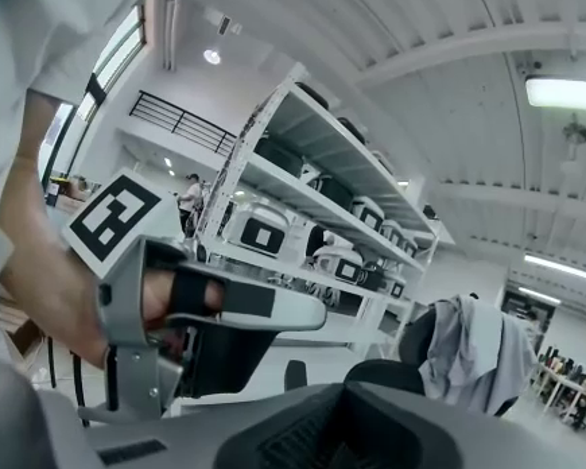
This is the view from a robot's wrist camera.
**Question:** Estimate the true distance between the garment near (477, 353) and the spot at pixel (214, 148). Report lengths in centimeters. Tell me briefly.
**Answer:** The estimated distance from the spot at pixel (214, 148) to the garment near (477, 353) is 776.6cm.

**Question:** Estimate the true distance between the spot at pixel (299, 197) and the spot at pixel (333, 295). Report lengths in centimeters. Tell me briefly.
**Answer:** The estimated distance from the spot at pixel (333, 295) to the spot at pixel (299, 197) is 357.2cm.

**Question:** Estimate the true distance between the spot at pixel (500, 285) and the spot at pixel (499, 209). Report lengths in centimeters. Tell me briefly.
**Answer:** The estimated distance from the spot at pixel (499, 209) to the spot at pixel (500, 285) is 274.6cm.

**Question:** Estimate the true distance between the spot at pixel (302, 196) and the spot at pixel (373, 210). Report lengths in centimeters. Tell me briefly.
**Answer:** The estimated distance from the spot at pixel (373, 210) to the spot at pixel (302, 196) is 60.4cm.

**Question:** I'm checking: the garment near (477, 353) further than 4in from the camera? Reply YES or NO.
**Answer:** YES

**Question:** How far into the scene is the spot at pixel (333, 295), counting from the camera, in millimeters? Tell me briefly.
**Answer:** The estimated depth of the spot at pixel (333, 295) from the camera is 4404mm.

